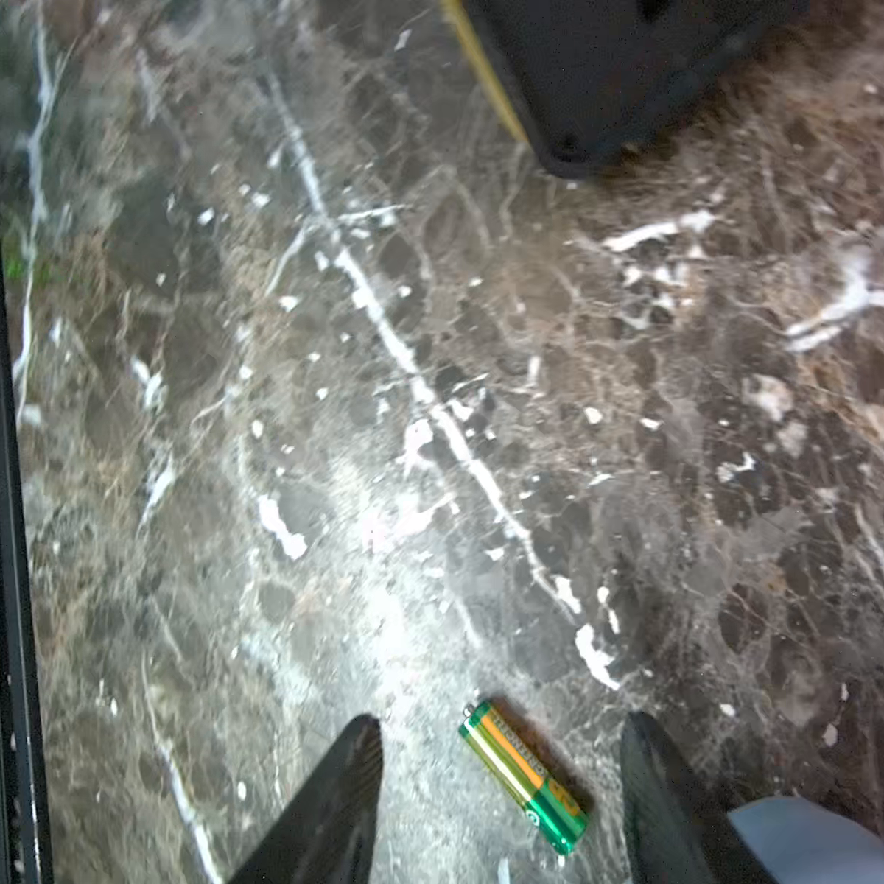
To face the green battery head-on, the hand should translate 1.5 cm to the right and 7.9 cm down.
The distance between the lens and the green battery is 16.2 cm.
